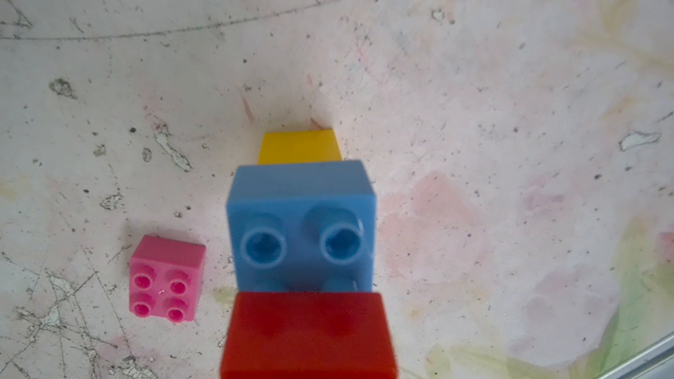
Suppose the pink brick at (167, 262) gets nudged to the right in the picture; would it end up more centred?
yes
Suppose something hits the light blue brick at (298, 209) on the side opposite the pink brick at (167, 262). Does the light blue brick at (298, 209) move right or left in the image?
left
